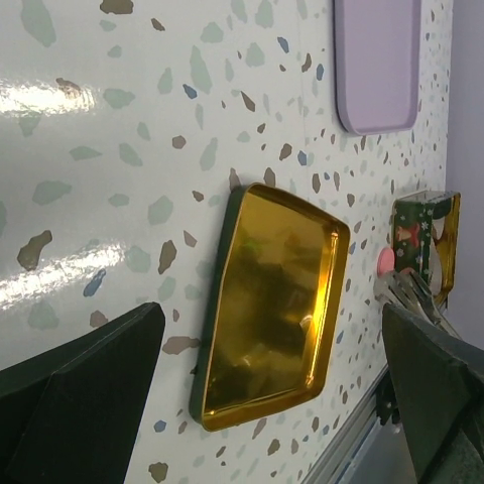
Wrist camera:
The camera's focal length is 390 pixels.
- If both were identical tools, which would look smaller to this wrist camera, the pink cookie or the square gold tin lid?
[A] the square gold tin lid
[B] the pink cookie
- B
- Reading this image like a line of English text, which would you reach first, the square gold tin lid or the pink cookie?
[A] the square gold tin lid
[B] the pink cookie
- A
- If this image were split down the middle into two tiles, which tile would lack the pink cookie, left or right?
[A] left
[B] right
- A
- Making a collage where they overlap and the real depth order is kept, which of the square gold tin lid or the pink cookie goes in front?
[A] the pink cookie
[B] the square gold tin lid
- B
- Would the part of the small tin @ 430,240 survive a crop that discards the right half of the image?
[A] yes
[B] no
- B
